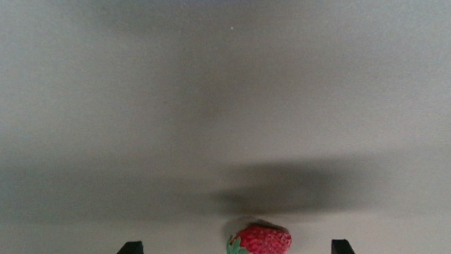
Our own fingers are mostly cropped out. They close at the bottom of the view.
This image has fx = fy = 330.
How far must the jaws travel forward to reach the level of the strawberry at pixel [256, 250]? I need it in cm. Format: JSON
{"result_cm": 0.7}
